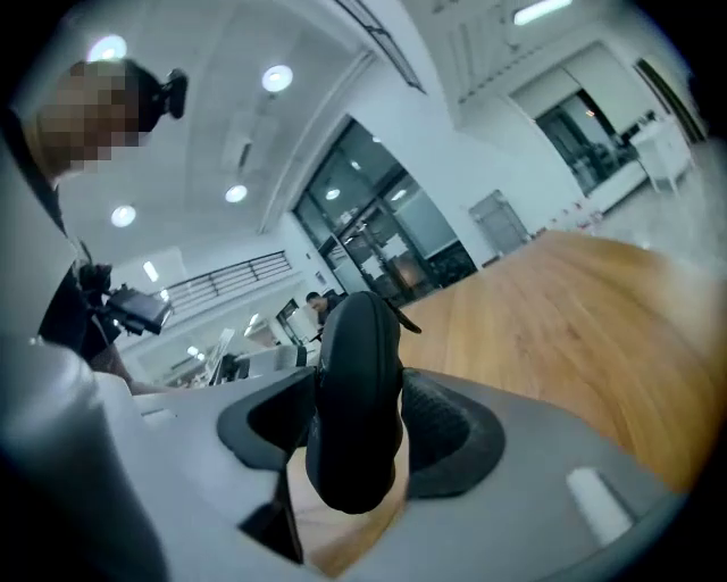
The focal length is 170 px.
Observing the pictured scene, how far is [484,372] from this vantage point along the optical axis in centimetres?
24.7

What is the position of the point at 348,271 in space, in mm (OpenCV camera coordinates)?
(-351, -394, 4707)

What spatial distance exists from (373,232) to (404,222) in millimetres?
785

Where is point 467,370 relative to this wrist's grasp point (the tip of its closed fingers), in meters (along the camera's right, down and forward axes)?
(0.212, 0.110, 0.174)

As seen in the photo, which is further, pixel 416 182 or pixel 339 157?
pixel 339 157

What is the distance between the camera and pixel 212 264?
12.830 feet

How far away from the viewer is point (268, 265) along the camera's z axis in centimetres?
492.3

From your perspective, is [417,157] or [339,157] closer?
[417,157]

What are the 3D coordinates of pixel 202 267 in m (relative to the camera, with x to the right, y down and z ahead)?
(-4.308, -0.481, 3.701)

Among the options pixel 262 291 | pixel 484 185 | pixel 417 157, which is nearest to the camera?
pixel 484 185

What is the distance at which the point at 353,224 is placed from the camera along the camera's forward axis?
4055 millimetres

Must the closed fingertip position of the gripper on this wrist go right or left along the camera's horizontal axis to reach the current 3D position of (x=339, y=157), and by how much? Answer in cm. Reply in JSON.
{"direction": "left", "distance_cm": 52.9}

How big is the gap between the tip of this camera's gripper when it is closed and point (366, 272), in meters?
4.283

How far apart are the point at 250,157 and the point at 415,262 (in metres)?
4.651

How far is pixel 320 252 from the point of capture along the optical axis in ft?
16.353

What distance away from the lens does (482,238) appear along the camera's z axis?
2433mm

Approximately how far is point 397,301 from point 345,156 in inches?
148.21

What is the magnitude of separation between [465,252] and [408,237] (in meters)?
1.197

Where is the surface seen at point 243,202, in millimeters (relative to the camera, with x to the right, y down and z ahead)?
(-3459, -2436, 4220)

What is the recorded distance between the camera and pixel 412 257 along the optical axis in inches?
140.41

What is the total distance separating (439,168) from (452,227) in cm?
103.3

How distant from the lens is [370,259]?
164.10 inches

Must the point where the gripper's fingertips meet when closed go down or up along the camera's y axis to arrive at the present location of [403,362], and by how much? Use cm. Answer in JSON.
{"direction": "down", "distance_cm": 16.6}

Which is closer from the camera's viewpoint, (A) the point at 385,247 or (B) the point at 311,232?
(A) the point at 385,247

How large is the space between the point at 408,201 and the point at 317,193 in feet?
8.644

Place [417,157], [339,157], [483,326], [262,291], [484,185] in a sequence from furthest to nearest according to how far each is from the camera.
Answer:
[262,291], [339,157], [417,157], [484,185], [483,326]

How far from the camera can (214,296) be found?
3647mm
